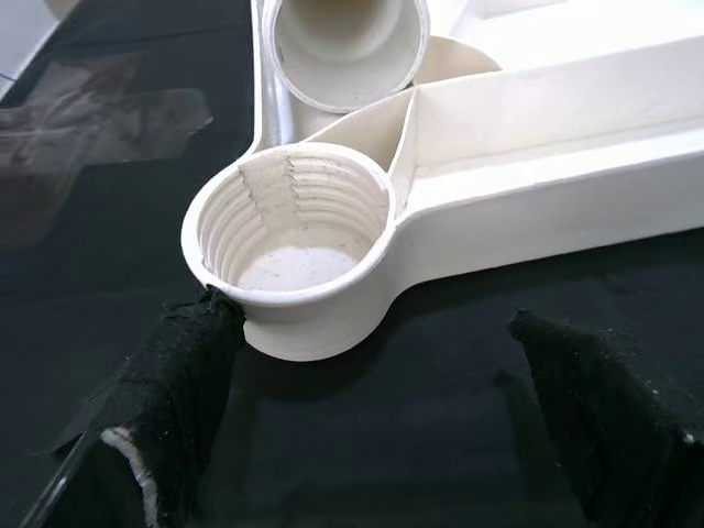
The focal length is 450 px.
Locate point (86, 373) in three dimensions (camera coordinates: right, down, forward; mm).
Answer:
(-91, 36, 151)

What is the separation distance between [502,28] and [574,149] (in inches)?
3.95

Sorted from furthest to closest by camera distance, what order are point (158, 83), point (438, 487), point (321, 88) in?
point (158, 83)
point (321, 88)
point (438, 487)

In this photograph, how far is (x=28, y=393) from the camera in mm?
147

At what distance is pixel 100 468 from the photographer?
55 millimetres

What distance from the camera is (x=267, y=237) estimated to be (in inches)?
6.05

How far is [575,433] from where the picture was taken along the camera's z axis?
0.080 meters

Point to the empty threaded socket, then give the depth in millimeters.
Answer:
(290, 237), 156 millimeters

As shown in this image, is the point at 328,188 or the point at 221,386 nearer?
the point at 221,386

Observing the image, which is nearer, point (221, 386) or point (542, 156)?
point (221, 386)

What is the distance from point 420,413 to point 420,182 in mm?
97

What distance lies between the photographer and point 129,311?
0.167 m

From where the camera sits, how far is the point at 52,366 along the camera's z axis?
0.153 meters

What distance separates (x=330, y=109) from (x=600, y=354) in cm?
13.3

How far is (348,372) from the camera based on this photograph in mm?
144

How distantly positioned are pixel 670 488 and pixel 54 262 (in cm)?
21.2

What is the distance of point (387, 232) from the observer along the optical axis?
0.390 feet

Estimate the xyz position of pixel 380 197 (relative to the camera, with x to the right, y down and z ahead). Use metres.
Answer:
(0.007, -0.021, 0.135)
